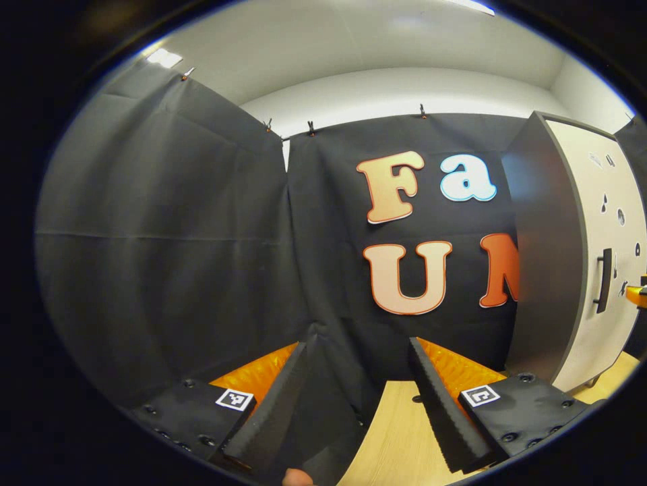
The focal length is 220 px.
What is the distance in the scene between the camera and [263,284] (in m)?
0.695

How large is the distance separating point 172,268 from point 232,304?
21.3 centimetres

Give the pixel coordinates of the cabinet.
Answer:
[548, 256]

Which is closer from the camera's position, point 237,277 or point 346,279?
point 237,277

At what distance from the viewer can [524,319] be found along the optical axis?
0.386 m

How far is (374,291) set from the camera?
0.814 meters

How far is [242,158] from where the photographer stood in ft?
2.307

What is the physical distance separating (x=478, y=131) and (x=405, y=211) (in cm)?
57.1

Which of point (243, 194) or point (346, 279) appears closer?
point (243, 194)

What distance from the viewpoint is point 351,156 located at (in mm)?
895

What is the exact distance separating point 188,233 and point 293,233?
49.6 centimetres

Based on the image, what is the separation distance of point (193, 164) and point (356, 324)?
2.959ft

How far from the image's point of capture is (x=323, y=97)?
4.254 feet

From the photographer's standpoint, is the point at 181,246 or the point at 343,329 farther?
the point at 343,329

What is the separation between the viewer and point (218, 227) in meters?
0.574

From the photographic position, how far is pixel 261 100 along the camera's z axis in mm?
1626

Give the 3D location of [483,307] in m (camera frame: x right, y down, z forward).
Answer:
(0.579, 0.274, 0.598)

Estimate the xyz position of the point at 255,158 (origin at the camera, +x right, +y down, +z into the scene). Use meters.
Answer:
(-0.281, -0.379, 0.774)

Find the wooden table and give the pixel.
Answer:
(395, 439)
